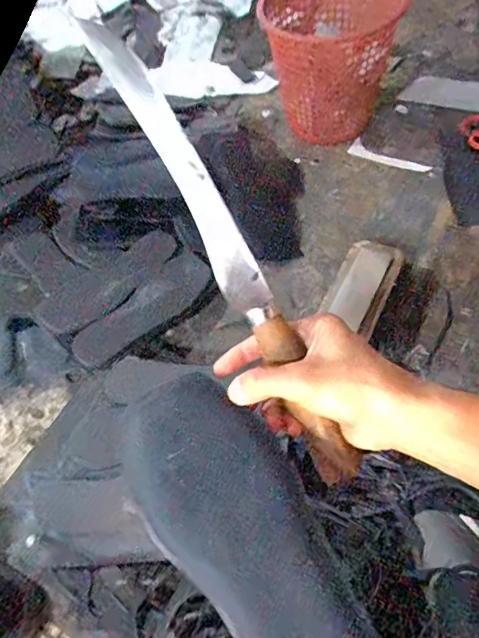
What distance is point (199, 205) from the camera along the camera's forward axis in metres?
0.31

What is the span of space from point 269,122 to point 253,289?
2.957 feet

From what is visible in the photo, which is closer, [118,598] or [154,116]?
[154,116]

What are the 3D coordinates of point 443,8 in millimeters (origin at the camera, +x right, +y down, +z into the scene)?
(681, -1035, 1548)

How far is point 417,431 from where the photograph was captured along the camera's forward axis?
29.1 centimetres

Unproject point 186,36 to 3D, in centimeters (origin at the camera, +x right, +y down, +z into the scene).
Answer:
(-15.1, -80.1, 131.7)

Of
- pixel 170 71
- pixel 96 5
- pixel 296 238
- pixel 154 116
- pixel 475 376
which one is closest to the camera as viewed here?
pixel 154 116

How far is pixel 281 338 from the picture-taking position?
12.82 inches

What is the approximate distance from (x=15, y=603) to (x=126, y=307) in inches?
16.74

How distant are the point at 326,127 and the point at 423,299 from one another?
1.481ft

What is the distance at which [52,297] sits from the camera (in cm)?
79.8

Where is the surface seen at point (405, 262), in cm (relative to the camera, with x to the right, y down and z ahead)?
(26.5, -9.0, 74.2)

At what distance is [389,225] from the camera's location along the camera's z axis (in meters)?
0.81

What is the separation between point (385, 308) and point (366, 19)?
635 mm

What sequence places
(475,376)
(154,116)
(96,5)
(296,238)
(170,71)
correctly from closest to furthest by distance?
(154,116) → (475,376) → (296,238) → (170,71) → (96,5)

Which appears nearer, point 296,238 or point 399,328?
point 399,328

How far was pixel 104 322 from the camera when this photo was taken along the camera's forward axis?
2.513 feet

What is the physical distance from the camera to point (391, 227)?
0.80 metres

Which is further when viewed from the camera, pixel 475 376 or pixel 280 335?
pixel 475 376

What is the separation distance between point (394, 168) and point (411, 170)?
0.03 metres

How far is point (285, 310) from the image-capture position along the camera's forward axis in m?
0.79

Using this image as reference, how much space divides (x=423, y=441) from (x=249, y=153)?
73.0 centimetres

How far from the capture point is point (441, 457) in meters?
0.30
